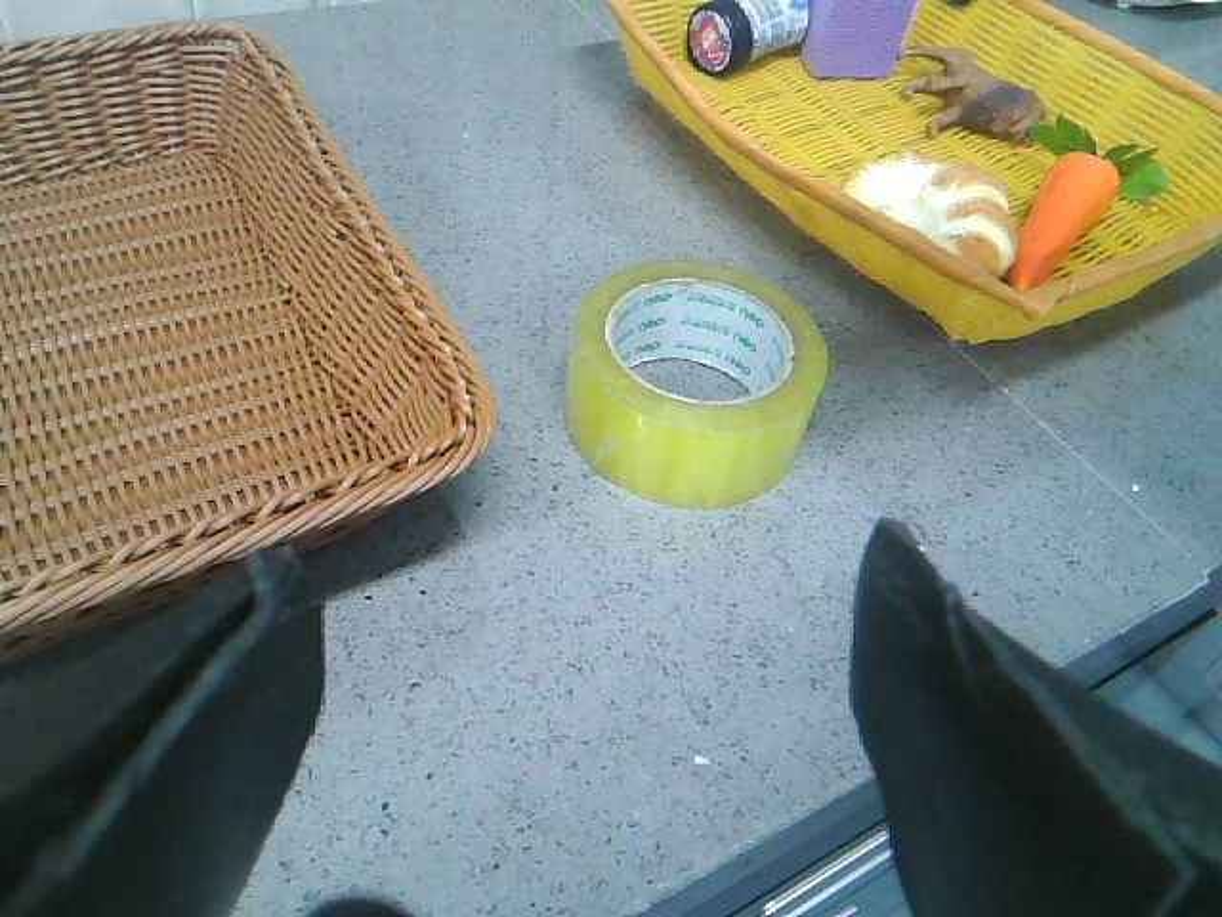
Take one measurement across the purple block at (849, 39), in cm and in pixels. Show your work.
Actual span ~ 6.7 cm
Opposite edges: (806, 39), (904, 39)
Span in pixels = 904 - 806 = 98 px
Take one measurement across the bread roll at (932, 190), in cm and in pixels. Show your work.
Actual span ~ 8.1 cm
Opposite edges: (879, 162), (1015, 236)
Span in pixels = sqrt((1015 - 879)**2 + (236 - 162)**2) = 155 px
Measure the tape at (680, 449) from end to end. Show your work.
Actual span ~ 10.1 cm
Opposite edges: (574, 344), (807, 422)
Span in pixels = sqrt((807 - 574)**2 + (422 - 344)**2) = 246 px
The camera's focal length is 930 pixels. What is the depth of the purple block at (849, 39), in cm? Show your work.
Distance = focal length * actual span / span in pixels = 930 * 6.7 / 98 = 63.6 cm
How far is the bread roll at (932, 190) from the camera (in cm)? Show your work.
Distance = focal length * actual span / span in pixels = 930 * 8.1 / 155 = 48.6 cm
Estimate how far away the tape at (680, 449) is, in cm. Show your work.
Distance = focal length * actual span / span in pixels = 930 * 10.1 / 246 = 38.2 cm
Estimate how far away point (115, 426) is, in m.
0.376
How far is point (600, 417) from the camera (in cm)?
38.3
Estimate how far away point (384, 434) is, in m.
0.378
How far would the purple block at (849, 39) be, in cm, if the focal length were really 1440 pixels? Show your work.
Distance = focal length * actual span / span in pixels = 1440 * 6.7 / 98 = 98.4 cm
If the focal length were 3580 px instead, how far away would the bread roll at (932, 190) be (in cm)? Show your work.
Distance = focal length * actual span / span in pixels = 3580 * 8.1 / 155 = 187.1 cm
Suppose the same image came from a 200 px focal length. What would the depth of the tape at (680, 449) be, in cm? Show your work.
Distance = focal length * actual span / span in pixels = 200 * 10.1 / 246 = 8.2 cm
